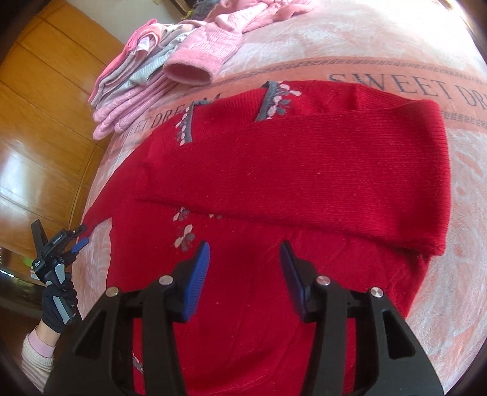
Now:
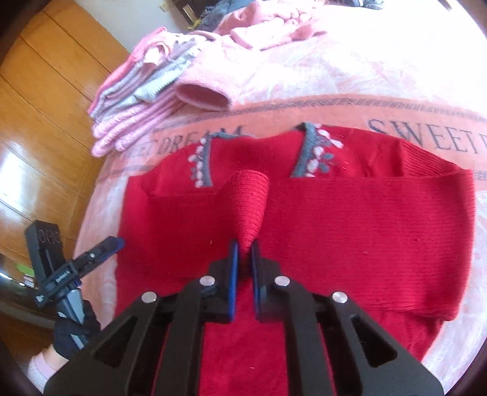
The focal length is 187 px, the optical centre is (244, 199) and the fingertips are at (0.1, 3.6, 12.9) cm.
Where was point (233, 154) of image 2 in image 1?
[210, 114]
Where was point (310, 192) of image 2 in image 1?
[266, 129]
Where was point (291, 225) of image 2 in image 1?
[249, 158]
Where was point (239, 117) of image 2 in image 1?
[219, 87]
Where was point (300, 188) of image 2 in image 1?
[258, 128]
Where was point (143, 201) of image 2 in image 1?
[136, 166]
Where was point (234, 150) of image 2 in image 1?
[211, 110]
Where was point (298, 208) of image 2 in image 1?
[256, 143]
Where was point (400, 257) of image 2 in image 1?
[359, 179]
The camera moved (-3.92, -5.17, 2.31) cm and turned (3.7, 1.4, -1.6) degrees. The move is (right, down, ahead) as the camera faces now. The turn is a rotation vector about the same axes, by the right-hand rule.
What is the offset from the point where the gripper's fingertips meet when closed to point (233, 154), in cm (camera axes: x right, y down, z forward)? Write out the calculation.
Same point in image 1: (210, 114)
Lens distortion: too large to triangulate
Estimated depth ≈ 23.2 cm
Right of the camera ≈ -1.5 cm
Down from the camera ≈ -5.7 cm
Offset = (right, down, depth) - fingertips = (-1.5, -5.7, 23.2) - (0.1, 3.6, 12.9) = (-1.6, -9.3, 10.3) cm
Between the fingers? no
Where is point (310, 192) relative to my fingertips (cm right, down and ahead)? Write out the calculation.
Same point in image 1: (266, 129)
Lens distortion: small
Corrected for the turn = (266, 129) rotated by (-3.7, -1.4, 1.6) degrees = (263, 143)
Disparity in y = 143 - 192 = -49 px
Pixels from centre = 143 - 199 = -56 px
Depth = (focal length * move down - pixels from centre * move ahead) / disparity = (187 * (-5.17) - (-56) * 2.31) / (-49) = (-966.79 - (-129.36)) / (-49) = -837.43 / (-49) = 17.1 cm
Right of the camera ≈ 6.2 cm
Down from the camera ≈ -0.7 cm
Offset = (right, down, depth) - fingertips = (6.2, -0.7, 17.1) - (0.1, 3.6, 12.9) = (6.1, -4.3, 4.2) cm
Between the fingers? no
